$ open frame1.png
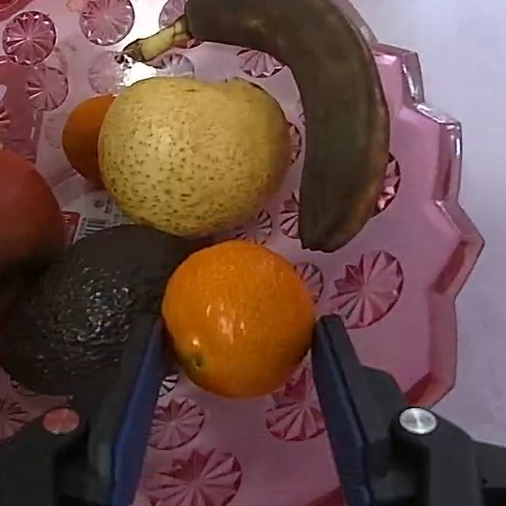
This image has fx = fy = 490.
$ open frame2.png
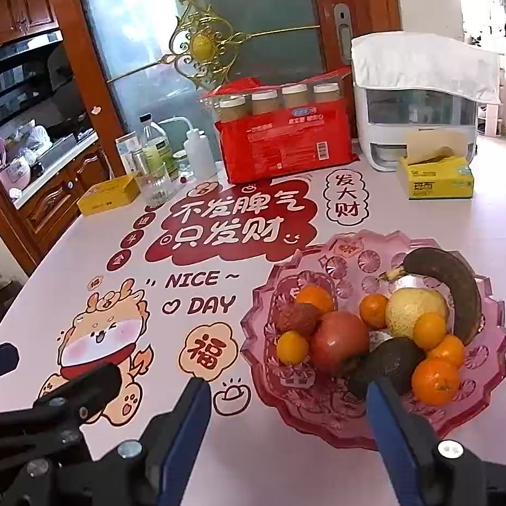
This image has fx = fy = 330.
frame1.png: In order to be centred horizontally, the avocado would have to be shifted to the right.
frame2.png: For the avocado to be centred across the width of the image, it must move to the left.
